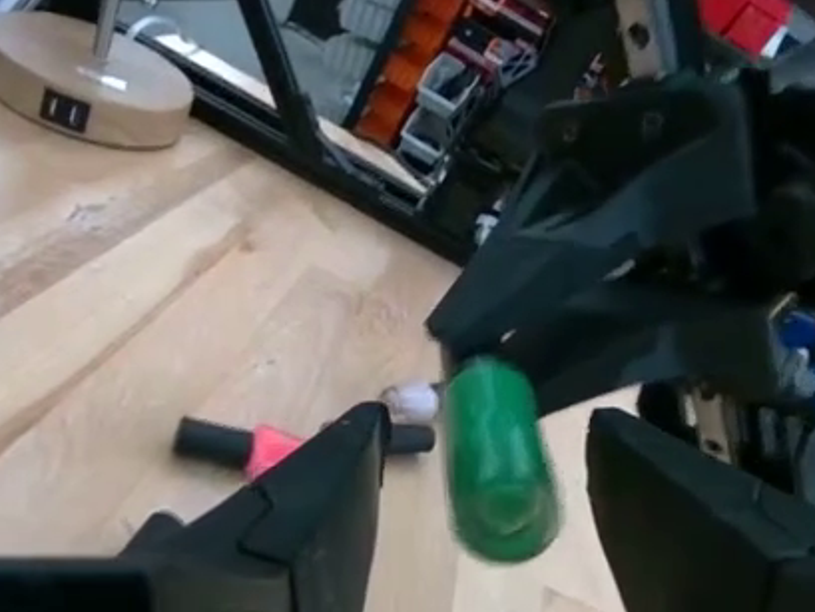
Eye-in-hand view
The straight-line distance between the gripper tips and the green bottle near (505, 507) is 1.5cm.
